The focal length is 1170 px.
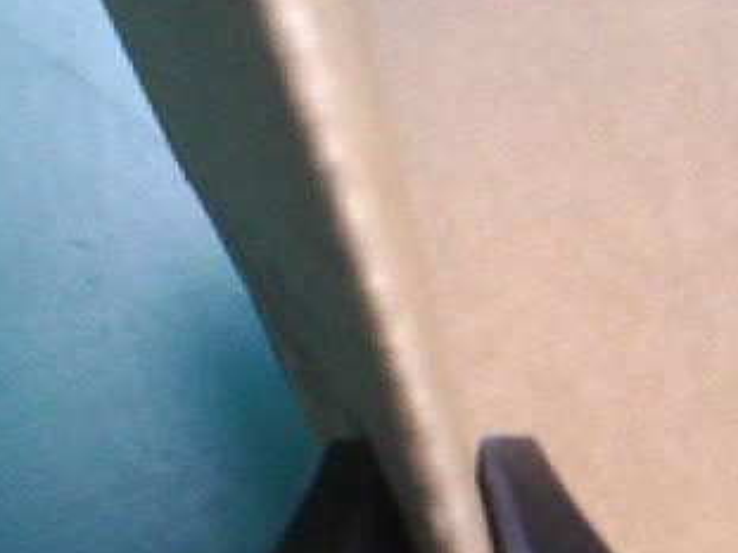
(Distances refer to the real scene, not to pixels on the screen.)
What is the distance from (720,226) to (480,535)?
0.107 m

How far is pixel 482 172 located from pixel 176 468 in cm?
15.0

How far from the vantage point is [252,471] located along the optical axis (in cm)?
29.8

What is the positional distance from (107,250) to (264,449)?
2.59 inches

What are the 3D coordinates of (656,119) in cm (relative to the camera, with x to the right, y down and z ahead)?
(4.5, -2.5, 18.2)

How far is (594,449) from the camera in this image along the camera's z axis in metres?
0.190

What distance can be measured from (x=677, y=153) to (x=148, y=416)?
165 mm

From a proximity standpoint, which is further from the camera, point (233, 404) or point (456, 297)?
point (233, 404)

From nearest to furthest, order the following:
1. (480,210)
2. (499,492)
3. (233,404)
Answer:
(499,492)
(480,210)
(233,404)

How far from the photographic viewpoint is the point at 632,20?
0.178m

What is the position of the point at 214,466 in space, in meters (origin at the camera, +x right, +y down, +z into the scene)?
(-0.038, 0.047, 0.298)

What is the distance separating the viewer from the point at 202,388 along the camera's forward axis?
0.302 meters

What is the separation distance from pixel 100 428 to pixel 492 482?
8.24 inches

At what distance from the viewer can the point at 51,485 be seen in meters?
0.293

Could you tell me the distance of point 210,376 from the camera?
0.303 metres

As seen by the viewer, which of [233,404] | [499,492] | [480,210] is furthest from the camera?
[233,404]

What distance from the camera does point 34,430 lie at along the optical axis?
296mm

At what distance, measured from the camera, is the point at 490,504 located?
3.97 inches

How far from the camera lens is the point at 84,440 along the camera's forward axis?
297 mm

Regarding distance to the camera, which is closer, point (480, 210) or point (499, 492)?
point (499, 492)

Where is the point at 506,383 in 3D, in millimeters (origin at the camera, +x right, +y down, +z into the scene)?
(22, 17, 185)

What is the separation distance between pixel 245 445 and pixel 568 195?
14.4cm
